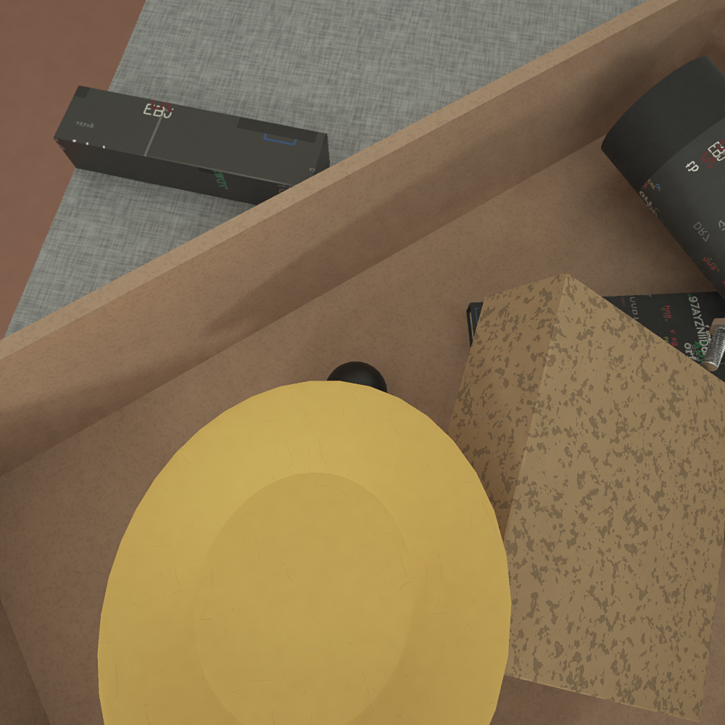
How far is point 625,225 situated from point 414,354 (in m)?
0.186

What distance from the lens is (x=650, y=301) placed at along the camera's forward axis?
0.384 m

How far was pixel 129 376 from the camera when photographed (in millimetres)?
347

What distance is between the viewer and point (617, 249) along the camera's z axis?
1.354 feet

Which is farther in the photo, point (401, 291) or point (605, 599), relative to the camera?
point (401, 291)

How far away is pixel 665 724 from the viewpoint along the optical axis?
12.60 inches

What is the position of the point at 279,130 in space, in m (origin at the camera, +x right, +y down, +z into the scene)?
(-0.059, -0.164, 0.406)

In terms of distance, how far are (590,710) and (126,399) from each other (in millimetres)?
333

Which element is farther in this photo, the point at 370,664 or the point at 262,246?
the point at 262,246

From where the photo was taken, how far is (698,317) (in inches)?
14.96

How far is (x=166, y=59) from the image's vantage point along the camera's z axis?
0.472 m

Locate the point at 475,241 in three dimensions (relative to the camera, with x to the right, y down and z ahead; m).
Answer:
(0.082, -0.087, 0.415)

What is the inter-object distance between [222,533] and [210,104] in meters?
0.347

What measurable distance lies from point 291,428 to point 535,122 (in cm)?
24.9

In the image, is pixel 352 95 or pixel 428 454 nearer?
pixel 428 454

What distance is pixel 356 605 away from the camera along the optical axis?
231 mm

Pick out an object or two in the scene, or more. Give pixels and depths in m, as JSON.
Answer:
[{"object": "box", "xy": [598, 493], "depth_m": 0.250}]

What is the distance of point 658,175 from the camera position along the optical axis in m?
0.349
